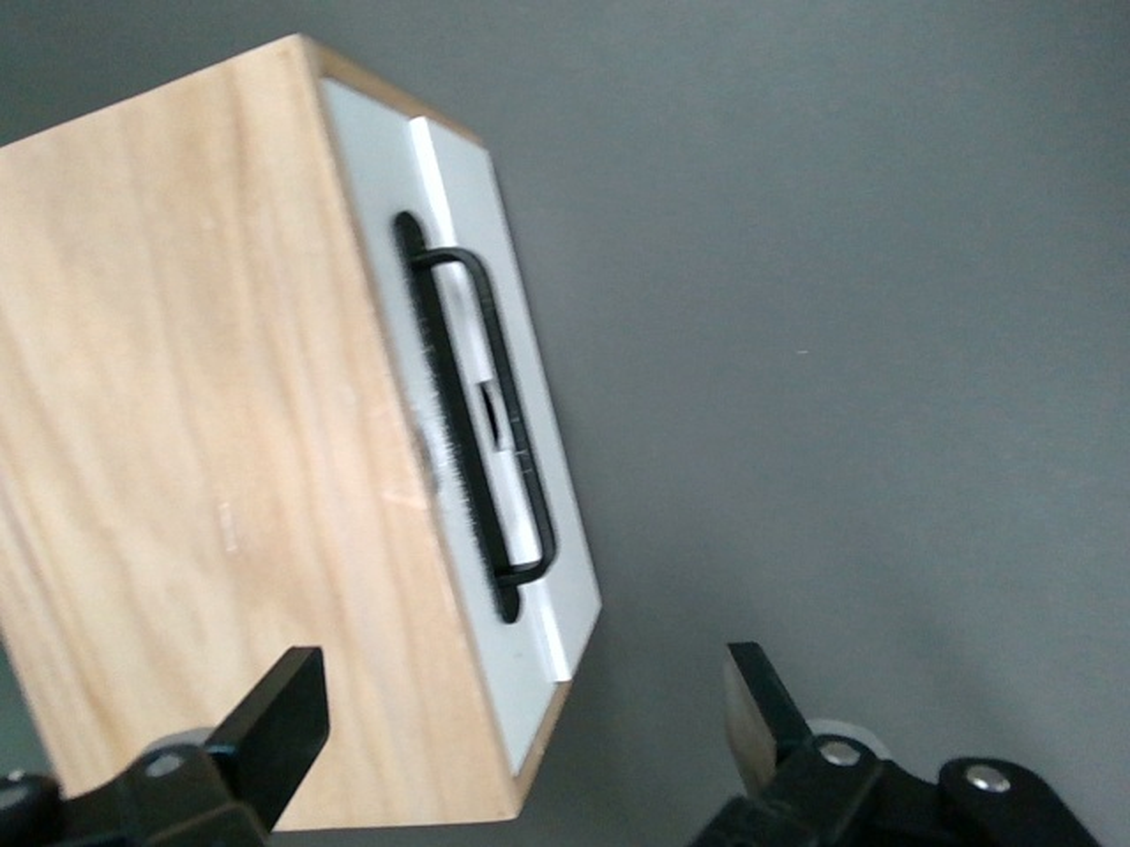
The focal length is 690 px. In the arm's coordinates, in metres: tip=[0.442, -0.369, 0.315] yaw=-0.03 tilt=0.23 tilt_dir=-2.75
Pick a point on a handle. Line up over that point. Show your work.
Handle: at (421, 260)
Where the gripper would land: (655, 436)
Error right in the image: about -0.091 m
Error up in the image: about 0.112 m
Image right, in the arm's axes = (cos(yaw), sin(yaw)) = (cos(-0.03), sin(-0.03)) = (1.000, -0.030)
Image up, in the arm's axes = (-sin(yaw), cos(yaw)) = (0.030, 1.000)
Move = error right * image right + error up * image up = -0.091 * (1.000, -0.030) + 0.112 * (0.030, 1.000) = (-0.088, 0.115) m
Target = tip + move = (0.442, -0.369) + (-0.088, 0.115) = (0.354, -0.254) m
Length of the move = sqrt((-0.088)^2 + 0.115^2) = 0.145 m
Already lined up (within 0.02 m)? 0.145 >= 0.02, so no
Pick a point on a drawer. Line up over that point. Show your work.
Drawer: at (253, 468)
Where the gripper would land: (655, 436)
Error right in the image: about -0.157 m
Error up in the image: about 0.022 m, after correcting for the viewing angle (in raw pixels, the point is below the landing spot)
Image right, in the arm's axes = (cos(yaw), sin(yaw)) = (cos(-0.03), sin(-0.03)) = (1.000, -0.030)
Image up, in the arm's axes = (-sin(yaw), cos(yaw)) = (0.030, 1.000)
Move = error right * image right + error up * image up = -0.157 * (1.000, -0.030) + 0.022 * (0.030, 1.000) = (-0.156, 0.027) m
Target = tip + move = (0.442, -0.369) + (-0.156, 0.027) = (0.286, -0.342) m
Length of the move = sqrt((-0.156)^2 + 0.027^2) = 0.158 m
Already lined up (within 0.02 m)? 0.158 >= 0.02, so no
